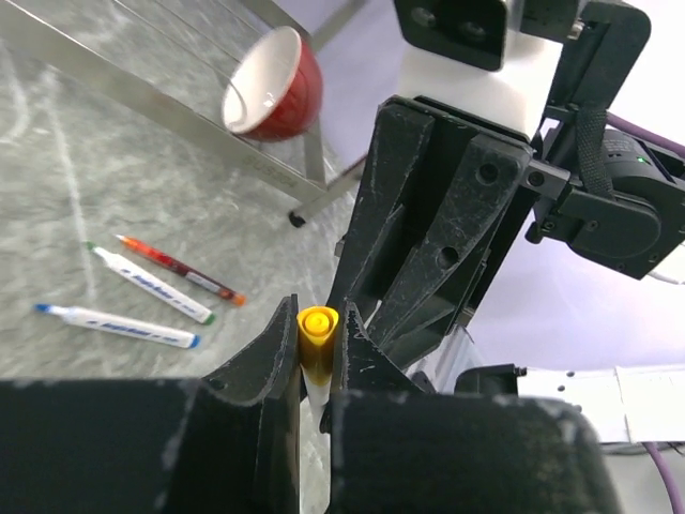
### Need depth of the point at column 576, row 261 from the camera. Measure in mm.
about 600 millimetres

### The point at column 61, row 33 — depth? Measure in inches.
about 10.9 inches

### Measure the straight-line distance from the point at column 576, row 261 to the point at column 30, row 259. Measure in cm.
about 63.5 centimetres

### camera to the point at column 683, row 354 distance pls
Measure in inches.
about 22.8 inches

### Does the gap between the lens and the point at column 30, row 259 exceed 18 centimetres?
yes

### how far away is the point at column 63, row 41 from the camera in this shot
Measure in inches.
about 11.1 inches

